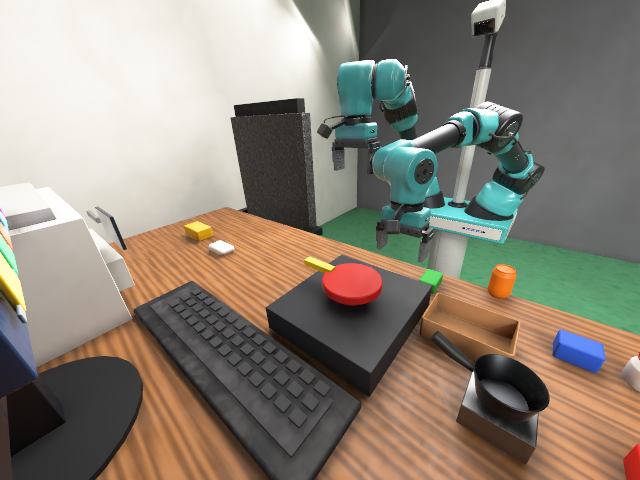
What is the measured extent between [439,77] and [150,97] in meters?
2.590

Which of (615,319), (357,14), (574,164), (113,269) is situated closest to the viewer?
(113,269)

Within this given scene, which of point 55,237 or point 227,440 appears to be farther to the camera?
point 55,237

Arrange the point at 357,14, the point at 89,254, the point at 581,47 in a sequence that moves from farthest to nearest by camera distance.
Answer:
the point at 357,14 > the point at 581,47 > the point at 89,254

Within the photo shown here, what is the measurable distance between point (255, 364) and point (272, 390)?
3.16 inches

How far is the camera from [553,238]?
2.479 metres

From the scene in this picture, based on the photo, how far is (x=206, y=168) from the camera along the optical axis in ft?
6.436

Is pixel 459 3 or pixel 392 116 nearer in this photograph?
pixel 392 116

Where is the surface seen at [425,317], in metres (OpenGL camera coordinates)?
(0.255, -0.187, -0.618)

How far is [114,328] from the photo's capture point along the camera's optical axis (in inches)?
27.50

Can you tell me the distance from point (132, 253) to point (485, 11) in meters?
1.643

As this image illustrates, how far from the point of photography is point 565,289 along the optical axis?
1.921 meters

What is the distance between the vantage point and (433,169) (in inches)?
20.08

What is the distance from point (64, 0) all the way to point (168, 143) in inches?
28.93

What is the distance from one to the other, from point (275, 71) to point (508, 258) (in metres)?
2.673

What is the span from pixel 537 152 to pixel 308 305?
9.161 feet

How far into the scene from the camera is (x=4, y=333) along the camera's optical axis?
184 mm

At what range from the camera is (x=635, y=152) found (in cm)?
196.8

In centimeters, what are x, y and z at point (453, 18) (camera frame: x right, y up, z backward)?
(123.1, 204.3, -235.7)

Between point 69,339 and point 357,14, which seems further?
point 357,14

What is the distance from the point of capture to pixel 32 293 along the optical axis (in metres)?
0.558

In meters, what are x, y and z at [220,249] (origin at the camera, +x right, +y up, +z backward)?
(-0.401, -0.038, -1.030)

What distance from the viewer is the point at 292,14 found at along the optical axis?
7.222 ft
